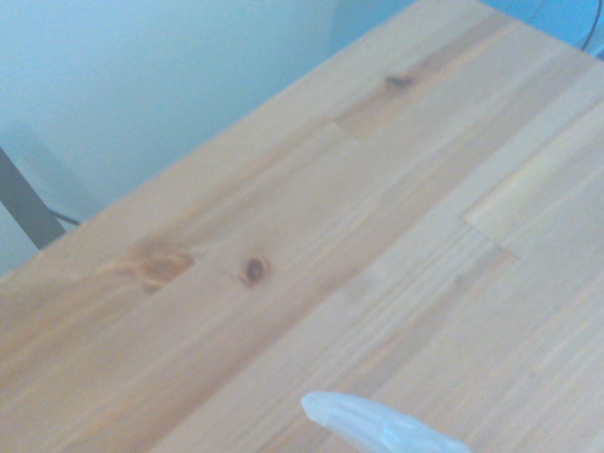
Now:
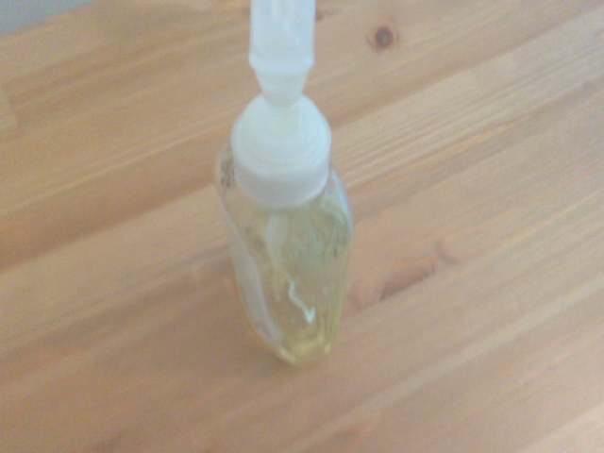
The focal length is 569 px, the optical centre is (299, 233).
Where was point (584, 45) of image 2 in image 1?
[452, 236]
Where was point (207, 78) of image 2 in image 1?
[81, 358]
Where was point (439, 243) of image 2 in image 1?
out of view
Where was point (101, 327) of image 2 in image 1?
out of view
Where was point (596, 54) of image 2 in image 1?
[465, 243]
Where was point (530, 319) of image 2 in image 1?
out of view
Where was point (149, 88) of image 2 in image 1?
[23, 382]
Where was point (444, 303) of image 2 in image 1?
out of view
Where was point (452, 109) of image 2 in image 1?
[331, 337]
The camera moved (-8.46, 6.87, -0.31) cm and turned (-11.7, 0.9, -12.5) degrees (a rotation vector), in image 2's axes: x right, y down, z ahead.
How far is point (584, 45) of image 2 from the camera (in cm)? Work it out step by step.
In image 1: (452, 236)
Lens distortion: small
Corrected for the turn = (452, 236) rotated by (11.7, -0.9, 12.5) degrees = (453, 152)
Shift in x = 453 − 584 = -131 px
Pixels from centre = 453 − 299 = 154 px
Depth = (focal length × move right − pixels from centre × move ahead) ÷ shift = (569 × (-8.46) − 154 × (-0.31)) ÷ (-131) = (-4813.74 − (-47.74)) ÷ (-131) = -4766 ÷ (-131) = 36.4 cm
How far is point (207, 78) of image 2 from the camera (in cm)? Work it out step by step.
In image 1: (81, 358)
Lens distortion: small
Corrected for the turn = (81, 358) rotated by (11.7, -0.9, 12.5) degrees = (65, 191)
Shift in x = 65 − 207 = -142 px
Pixels from centre = 65 − 299 = -234 px
Depth = (focal length × move right − pixels from centre × move ahead) ÷ shift = (569 × (-8.46) − (-234) × (-0.31)) ÷ (-142) = (-4813.74 − 72.54) ÷ (-142) = -4886.28 ÷ (-142) = 34.4 cm
